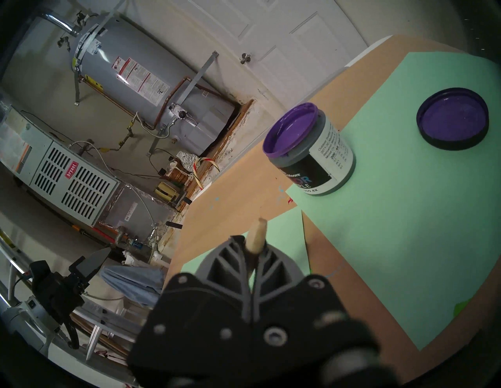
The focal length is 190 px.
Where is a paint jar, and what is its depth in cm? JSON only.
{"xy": [303, 144], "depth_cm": 16.6}
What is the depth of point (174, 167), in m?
1.617
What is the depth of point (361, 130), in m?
0.218
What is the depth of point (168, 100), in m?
1.385
